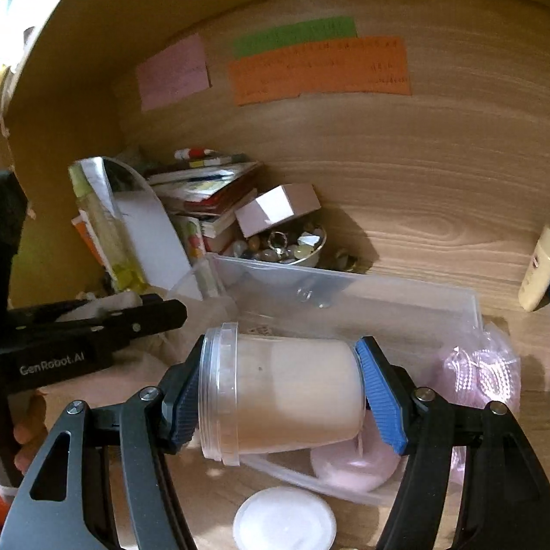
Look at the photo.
The Euclidean distance from the pink bag at (484, 368) to the small white box at (276, 208) measures 23.0 cm.
The overall length of the small white box works out to 9.6 cm.
To grasp the small white box, the gripper must open about 3.6 cm.
Of the pair the small white box and the pink bag, the one farther out is the small white box.
